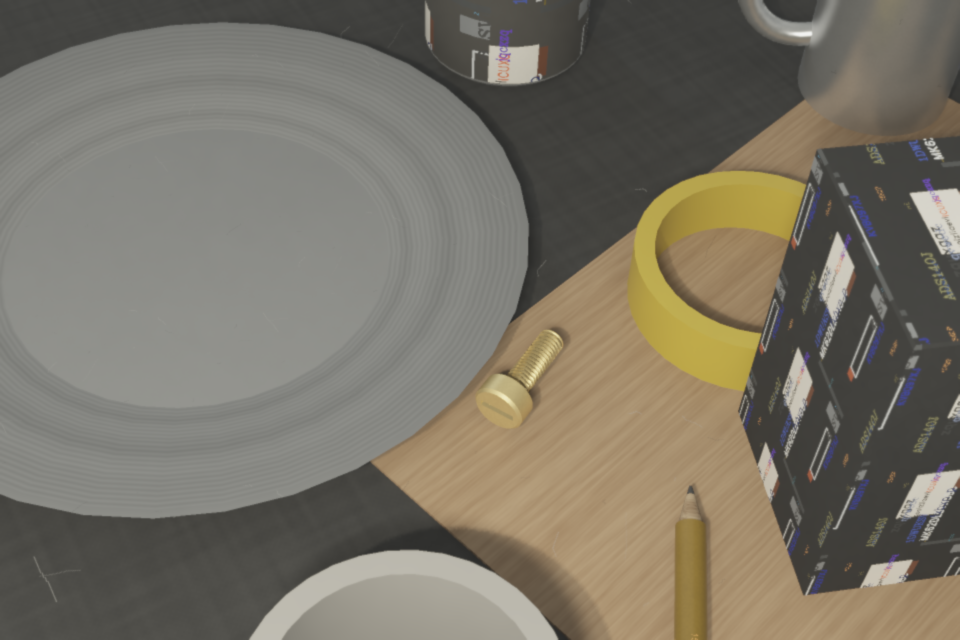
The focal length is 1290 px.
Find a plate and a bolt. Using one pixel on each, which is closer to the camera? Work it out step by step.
Plate: pixel (237, 265), depth ≈ 49.5 cm
Bolt: pixel (513, 389), depth ≈ 44.2 cm
Depths: 44.2 < 49.5
Closer to the camera: bolt
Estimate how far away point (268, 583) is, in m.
0.413
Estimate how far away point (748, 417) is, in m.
0.449
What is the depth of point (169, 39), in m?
0.562
